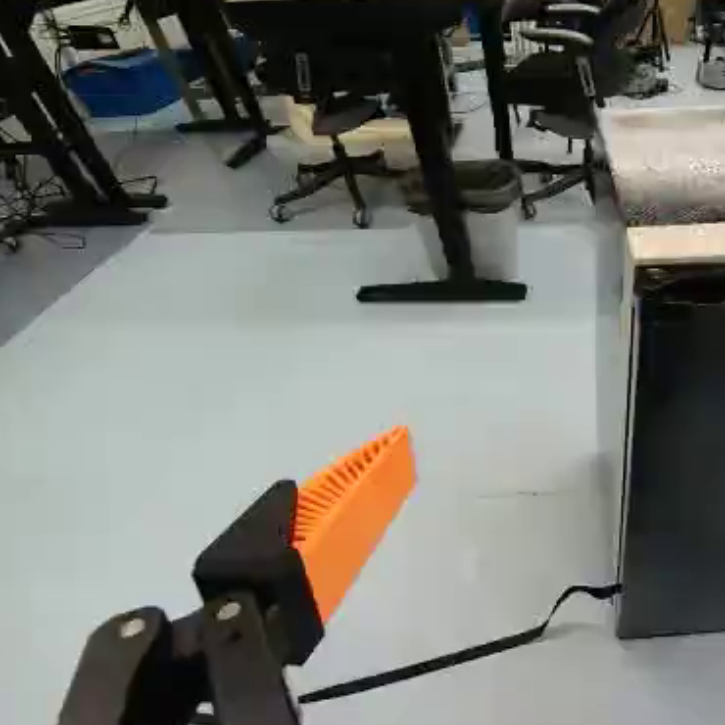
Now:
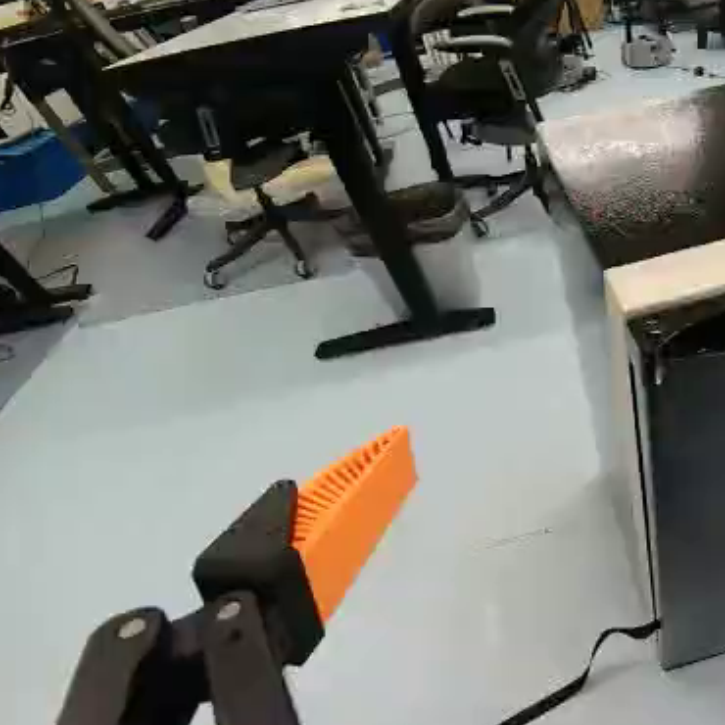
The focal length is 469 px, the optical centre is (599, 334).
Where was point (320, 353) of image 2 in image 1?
[360, 297]
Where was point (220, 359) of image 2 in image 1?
[270, 285]
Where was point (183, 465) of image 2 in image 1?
[220, 371]
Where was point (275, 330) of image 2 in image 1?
[324, 268]
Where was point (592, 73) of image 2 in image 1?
[664, 85]
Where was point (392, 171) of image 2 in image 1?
[458, 144]
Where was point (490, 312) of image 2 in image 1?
[523, 288]
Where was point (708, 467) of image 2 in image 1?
[686, 420]
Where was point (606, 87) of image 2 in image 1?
[673, 98]
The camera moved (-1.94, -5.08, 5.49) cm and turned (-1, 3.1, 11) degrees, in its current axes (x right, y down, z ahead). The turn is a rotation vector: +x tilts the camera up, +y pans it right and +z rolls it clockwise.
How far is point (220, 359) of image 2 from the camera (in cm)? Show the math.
In image 1: (270, 285)
Lens distortion: small
With the camera's turn undone = (270, 285) rotated by (1, -3.1, -11) degrees = (226, 343)
Parallax in y = 343 - 359 = -16 px
Pixels from centre = 343 - 334 = 9 px
Depth = (focal length × move down - pixels from centre × move ahead) / parallax = (469 × (-5.08) - 9 × 5.49) / (-16) = (-2382.52 - 49.41) / (-16) = -2431.93 / (-16) = 152.0 cm
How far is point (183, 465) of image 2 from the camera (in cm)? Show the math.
In image 1: (220, 371)
Lens distortion: too large to triangulate
Estimated depth ≈ 123.2 cm
